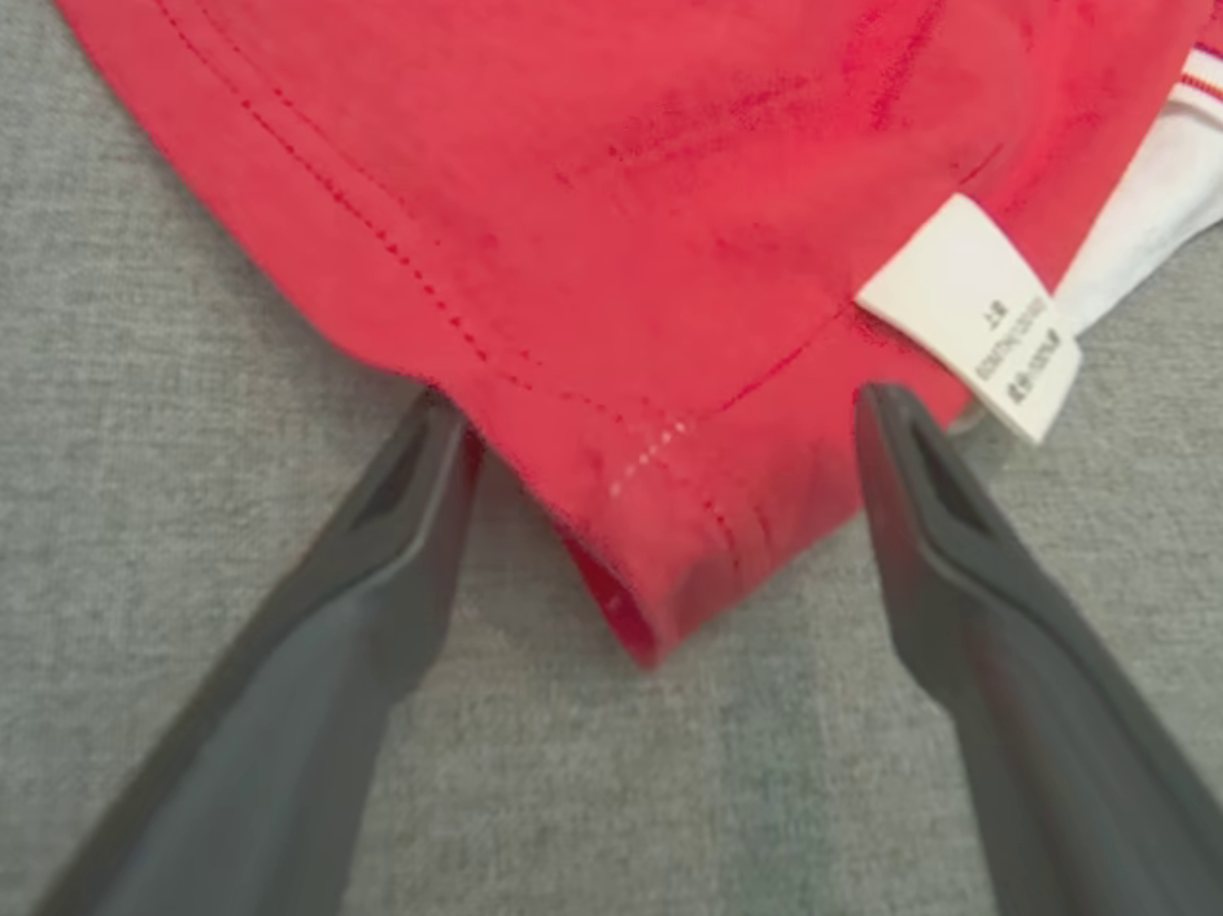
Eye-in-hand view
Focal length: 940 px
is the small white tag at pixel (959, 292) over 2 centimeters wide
Yes.
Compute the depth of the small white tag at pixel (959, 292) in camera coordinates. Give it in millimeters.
131 millimeters.
